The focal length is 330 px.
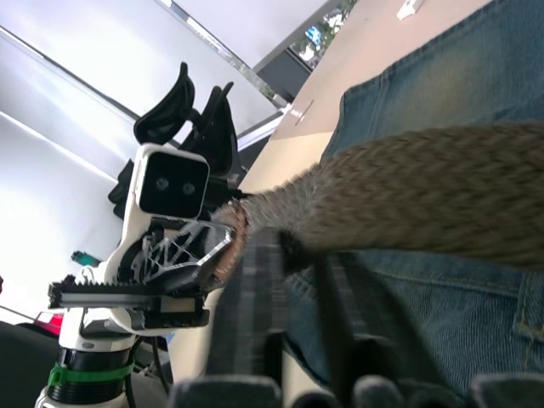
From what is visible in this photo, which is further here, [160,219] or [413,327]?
[160,219]

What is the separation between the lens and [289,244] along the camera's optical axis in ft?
0.285

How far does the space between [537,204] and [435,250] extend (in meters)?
0.021

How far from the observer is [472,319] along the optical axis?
16.6 centimetres

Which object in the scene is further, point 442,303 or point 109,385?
point 109,385

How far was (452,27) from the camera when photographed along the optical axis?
0.340 m

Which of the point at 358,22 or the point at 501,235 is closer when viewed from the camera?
the point at 501,235

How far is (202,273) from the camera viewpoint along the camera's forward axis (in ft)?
0.506

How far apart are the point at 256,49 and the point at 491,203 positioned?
4.359 ft

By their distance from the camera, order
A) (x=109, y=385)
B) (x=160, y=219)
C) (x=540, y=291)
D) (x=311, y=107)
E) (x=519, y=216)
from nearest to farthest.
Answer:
1. (x=519, y=216)
2. (x=540, y=291)
3. (x=160, y=219)
4. (x=109, y=385)
5. (x=311, y=107)

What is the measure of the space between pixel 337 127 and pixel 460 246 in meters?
0.396

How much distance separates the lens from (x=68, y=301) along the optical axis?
158 millimetres

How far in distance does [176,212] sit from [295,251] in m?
0.145

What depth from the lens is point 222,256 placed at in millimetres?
145

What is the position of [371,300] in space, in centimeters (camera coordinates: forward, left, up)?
(6.8, -2.1, -2.0)

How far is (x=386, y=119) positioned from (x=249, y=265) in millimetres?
324

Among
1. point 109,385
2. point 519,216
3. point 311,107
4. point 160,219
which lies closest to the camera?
point 519,216

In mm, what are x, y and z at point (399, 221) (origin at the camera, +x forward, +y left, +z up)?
(72, -28, -4)

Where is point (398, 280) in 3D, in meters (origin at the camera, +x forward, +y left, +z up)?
(0.220, -0.085, -0.052)

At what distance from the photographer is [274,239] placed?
0.086m

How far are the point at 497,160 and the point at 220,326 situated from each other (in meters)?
0.069

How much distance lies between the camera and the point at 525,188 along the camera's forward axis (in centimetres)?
6.7

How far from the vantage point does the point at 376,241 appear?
73mm
